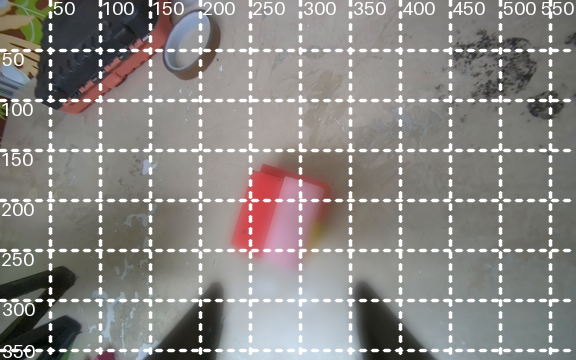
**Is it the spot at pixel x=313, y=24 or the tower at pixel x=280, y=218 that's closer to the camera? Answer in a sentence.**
It's the tower at pixel x=280, y=218.

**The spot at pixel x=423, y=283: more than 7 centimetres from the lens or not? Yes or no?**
Yes

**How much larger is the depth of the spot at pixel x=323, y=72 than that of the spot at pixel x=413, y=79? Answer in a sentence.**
The spot at pixel x=323, y=72 sits 3.3 centimetres further back.

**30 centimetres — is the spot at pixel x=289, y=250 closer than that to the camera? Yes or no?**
Yes

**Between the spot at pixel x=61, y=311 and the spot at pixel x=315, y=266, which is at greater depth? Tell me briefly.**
the spot at pixel x=61, y=311

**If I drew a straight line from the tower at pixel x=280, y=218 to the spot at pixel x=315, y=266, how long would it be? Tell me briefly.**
Close to 6.1 centimetres.

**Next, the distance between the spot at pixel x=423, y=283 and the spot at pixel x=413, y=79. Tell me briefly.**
15.6 centimetres or so.

